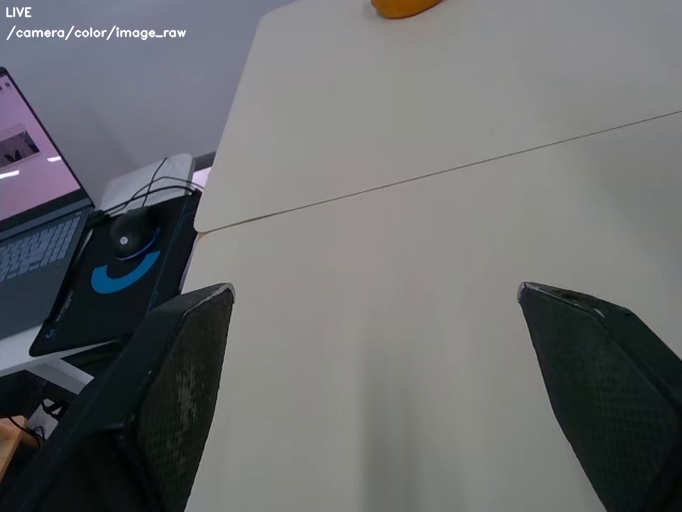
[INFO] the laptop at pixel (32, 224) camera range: 69.2 cm
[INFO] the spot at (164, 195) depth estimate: 66.1 cm
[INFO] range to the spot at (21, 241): 68.5 cm
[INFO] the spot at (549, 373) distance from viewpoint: 8.8 cm
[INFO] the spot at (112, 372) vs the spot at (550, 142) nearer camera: The spot at (112, 372)
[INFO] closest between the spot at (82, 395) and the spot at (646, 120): The spot at (82, 395)
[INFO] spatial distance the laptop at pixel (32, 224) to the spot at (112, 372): 79.8 cm
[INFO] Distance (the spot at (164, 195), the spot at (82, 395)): 65.9 cm
